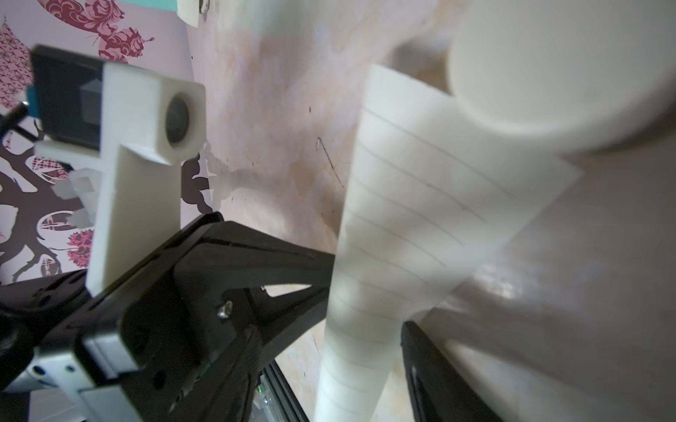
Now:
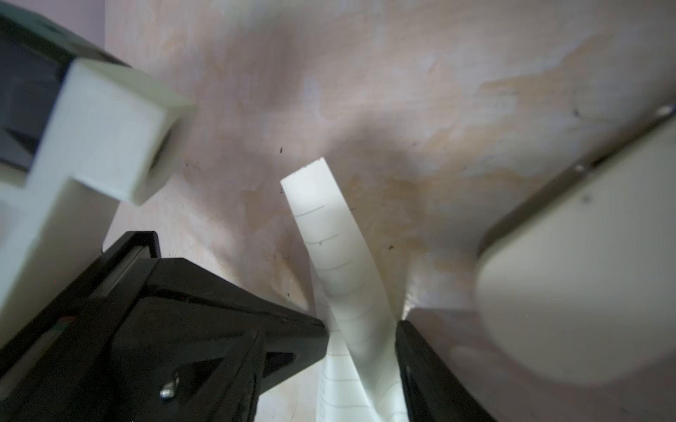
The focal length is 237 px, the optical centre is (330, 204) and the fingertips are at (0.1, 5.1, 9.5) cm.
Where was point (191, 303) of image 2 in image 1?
[233, 246]
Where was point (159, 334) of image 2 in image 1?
[206, 263]
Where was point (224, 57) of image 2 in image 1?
[259, 54]
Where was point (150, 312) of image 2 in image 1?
[201, 251]
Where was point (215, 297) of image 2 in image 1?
[252, 243]
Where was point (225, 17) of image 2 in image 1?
[255, 29]
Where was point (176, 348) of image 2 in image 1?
[220, 275]
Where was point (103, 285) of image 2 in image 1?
[181, 244]
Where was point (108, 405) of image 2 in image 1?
[181, 316]
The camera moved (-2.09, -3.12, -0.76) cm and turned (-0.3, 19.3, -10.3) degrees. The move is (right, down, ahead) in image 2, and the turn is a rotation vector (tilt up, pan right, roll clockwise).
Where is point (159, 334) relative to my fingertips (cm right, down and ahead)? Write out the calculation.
Same point in image 1: (206, 263)
Lens distortion: small
With the camera's turn undone = (206, 263) rotated by (0.3, -19.3, 10.3) degrees = (64, 241)
Parallax in x = 64 − 159 = -95 px
Pixels from centre = 64 − 330 = -266 px
Depth = (focal length × move right − pixels from centre × move ahead) ÷ parallax = (237 × (-2.09) − (-266) × (-0.76)) ÷ (-95) = (-495.33 − 202.16) ÷ (-95) = -697.49 ÷ (-95) = 7.3 cm
Right of the camera ≈ -5.3 cm
Down from the camera ≈ 3.8 cm
From the fingertips = (right, down, depth) − fingertips = (-5.3, 3.8, 7.3) − (0.1, 5.1, 9.5) = (-5.4, -1.3, -2.2) cm
Would the fingertips close on that exact spot? no
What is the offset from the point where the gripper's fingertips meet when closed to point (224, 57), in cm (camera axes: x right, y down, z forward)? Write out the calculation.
Same point in image 1: (259, 54)
Lens distortion: small
With the camera's turn undone = (259, 54) rotated by (0.3, -19.3, 10.3) degrees = (194, 9)
Parallax in y = 9 − 57 = -48 px
Pixels from centre = 9 − 204 = -195 px
Depth = (focal length × move down − pixels from centre × move ahead) ÷ parallax = (237 × (-3.12) − (-195) × (-0.76)) ÷ (-48) = (-739.44 − 148.2) ÷ (-48) = -887.64 ÷ (-48) = 18.5 cm
Right of the camera ≈ -8.3 cm
Down from the camera ≈ -10.7 cm
From the fingertips = (right, down, depth) − fingertips = (-8.3, -10.7, 18.5) − (0.1, 5.1, 9.5) = (-8.4, -15.8, 9.0) cm
Would the fingertips close on that exact spot? no
